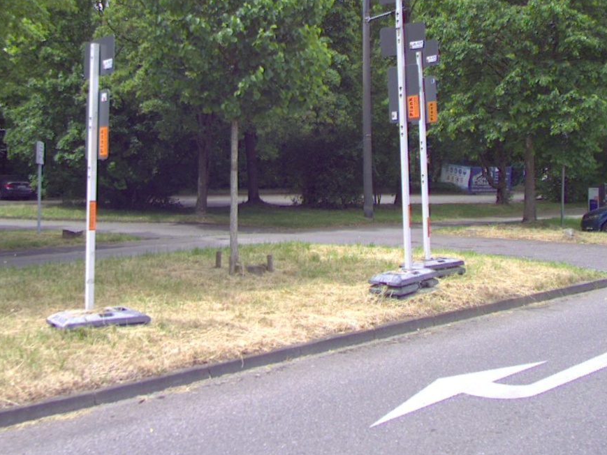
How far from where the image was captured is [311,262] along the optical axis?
10936mm

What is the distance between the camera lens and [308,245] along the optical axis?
13.8 meters

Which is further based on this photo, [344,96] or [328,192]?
[328,192]

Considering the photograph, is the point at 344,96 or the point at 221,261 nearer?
the point at 221,261

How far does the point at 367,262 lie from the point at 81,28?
56.4ft

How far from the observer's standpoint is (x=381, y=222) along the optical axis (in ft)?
74.7

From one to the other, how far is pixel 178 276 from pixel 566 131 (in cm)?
1466

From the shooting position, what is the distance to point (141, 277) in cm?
890

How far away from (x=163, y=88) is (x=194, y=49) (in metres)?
1.12

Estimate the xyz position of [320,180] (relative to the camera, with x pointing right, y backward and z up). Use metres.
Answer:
(0.64, -28.99, 1.90)

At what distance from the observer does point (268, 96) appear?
10.0 metres

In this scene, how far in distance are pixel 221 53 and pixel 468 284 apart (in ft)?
14.1

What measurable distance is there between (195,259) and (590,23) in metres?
16.6

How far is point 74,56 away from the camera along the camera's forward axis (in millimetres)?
25029

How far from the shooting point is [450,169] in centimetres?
5318

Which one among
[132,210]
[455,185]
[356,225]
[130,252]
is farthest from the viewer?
[455,185]

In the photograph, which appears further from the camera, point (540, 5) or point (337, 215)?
point (337, 215)

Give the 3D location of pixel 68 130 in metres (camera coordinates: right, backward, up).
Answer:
(-8.01, -22.68, 3.14)

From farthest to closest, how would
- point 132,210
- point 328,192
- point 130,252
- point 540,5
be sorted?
point 328,192 → point 132,210 → point 540,5 → point 130,252

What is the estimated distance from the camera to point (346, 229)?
65.1 feet

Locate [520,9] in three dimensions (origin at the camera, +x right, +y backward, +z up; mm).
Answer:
(5847, -19509, 5766)

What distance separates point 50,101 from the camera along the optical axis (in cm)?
2277

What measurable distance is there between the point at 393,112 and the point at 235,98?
2.10m
